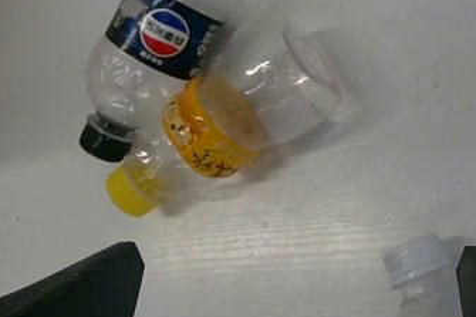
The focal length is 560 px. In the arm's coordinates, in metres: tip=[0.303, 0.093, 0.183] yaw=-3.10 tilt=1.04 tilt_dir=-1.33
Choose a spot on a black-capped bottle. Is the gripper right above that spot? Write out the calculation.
Black-capped bottle: at (165, 26)
Where the gripper would land: (391, 260)
Gap right in the picture ≈ -0.121 m
Gap up in the picture ≈ 0.128 m
Picture right, in the arm's axes = (cos(yaw), sin(yaw)) = (cos(-3.10), sin(-3.10)) = (-0.999, -0.042)
Picture up, in the arm's axes = (-sin(yaw), cos(yaw)) = (0.042, -0.999)
Move = gap right · picture right + gap up · picture up = -0.121 · (-0.999, -0.042) + 0.128 · (0.042, -0.999) = (0.126, -0.123) m
Target = tip + move = (0.303, 0.093) + (0.126, -0.123) = (0.429, -0.030) m
Distance to move = √(0.126² + (-0.123)²) = 0.176 m
Lined up (within 0.02 m)? 0.176 ≥ 0.02, so no
